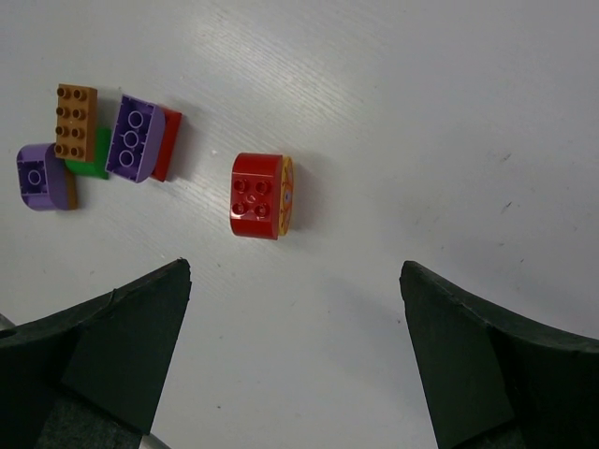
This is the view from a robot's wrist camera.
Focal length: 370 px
Query: Is the orange brick at (76, 121) lost if only the right half of the frame is kept?
Result: yes
Query: Which way would a fan aimed from the curved purple brick at (46, 176) at the red-and-yellow brick at (260, 195) push the air, left or right as seen by the camera?
Result: right
Query: Suppose a toss meant for the red-and-yellow brick at (260, 195) hit the curved purple brick at (46, 176) instead. Did it go wide to the right or left of the target, as seen by the camera?
Result: left
Query: If the gripper closed right now aiming at the red brick at (166, 142), on which side of the red brick at (166, 142), from the camera's view, would the gripper close, left or right?
Result: right
Query: Shifting my gaze from the orange brick at (76, 121) to the red brick at (166, 142) in this shot, do my eyes move left or right?
Result: right
